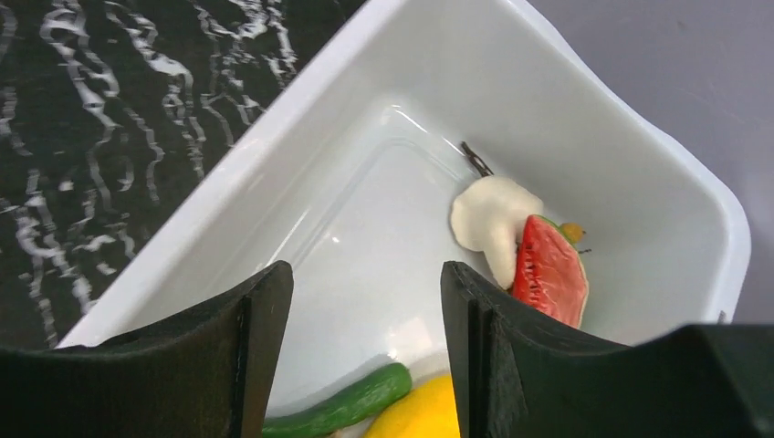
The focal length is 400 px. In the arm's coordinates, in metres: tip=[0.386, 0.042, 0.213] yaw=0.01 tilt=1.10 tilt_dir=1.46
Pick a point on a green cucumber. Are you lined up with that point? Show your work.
Green cucumber: at (363, 399)
Where the gripper would land if it went straight down: (320, 289)
Offset right in the picture ≈ 0.034 m
Offset up in the picture ≈ -0.084 m
Picture right, in the arm's axes = (cos(yaw), sin(yaw)) = (cos(0.01), sin(0.01)) = (1.000, 0.010)
Picture up, in the arm's axes = (-sin(yaw), cos(yaw)) = (-0.010, 1.000)
Move = offset right × picture right + offset up × picture up = 0.034 × (1.000, 0.010) + (-0.084) × (-0.010, 1.000) = (0.035, -0.084) m
Goal = tip + move = (0.386, 0.042) + (0.035, -0.084) = (0.421, -0.042) m
Length of the move = √(0.035² + (-0.084)²) = 0.091 m
Lined up (within 0.02 m)? 0.091 ≥ 0.02, so no
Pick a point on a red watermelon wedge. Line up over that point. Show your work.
Red watermelon wedge: at (549, 282)
Where the gripper would land if it went straight down: (320, 289)
Offset right in the picture ≈ 0.189 m
Offset up in the picture ≈ 0.004 m
Picture right, in the arm's axes = (cos(yaw), sin(yaw)) = (cos(0.01), sin(0.01)) = (1.000, 0.010)
Picture up, in the arm's axes = (-sin(yaw), cos(yaw)) = (-0.010, 1.000)
Move = offset right × picture right + offset up × picture up = 0.189 × (1.000, 0.010) + 0.004 × (-0.010, 1.000) = (0.189, 0.006) m
Goal = tip + move = (0.386, 0.042) + (0.189, 0.006) = (0.575, 0.048) m
Length of the move = √(0.189² + 0.006²) = 0.189 m
Lined up before moving (within 0.02 m)? 0.189 ≥ 0.02, so no
